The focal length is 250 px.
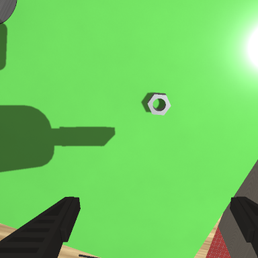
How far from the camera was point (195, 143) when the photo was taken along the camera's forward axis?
0.684ft

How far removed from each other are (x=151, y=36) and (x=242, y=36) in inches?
2.69

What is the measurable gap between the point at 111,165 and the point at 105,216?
0.181 ft

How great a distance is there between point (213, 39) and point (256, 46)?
33mm

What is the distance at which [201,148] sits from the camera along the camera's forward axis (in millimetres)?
210

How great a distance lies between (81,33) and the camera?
0.610 ft

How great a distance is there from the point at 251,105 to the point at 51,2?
0.172 metres

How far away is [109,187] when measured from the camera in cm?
22.7

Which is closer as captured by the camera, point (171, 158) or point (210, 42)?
point (210, 42)

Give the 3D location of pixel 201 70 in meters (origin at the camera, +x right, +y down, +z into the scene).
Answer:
(0.057, -0.045, 0.189)

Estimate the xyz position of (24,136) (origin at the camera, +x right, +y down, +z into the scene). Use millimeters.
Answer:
(-89, 6, 215)

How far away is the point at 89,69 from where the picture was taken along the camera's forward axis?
0.194 m

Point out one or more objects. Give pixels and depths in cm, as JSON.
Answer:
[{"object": "nut", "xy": [162, 109], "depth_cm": 19.4}]

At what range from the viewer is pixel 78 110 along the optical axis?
0.205 metres

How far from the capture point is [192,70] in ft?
0.621

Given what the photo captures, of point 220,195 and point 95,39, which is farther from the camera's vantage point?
point 220,195

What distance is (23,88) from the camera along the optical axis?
0.663 ft

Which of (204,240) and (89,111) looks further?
(204,240)
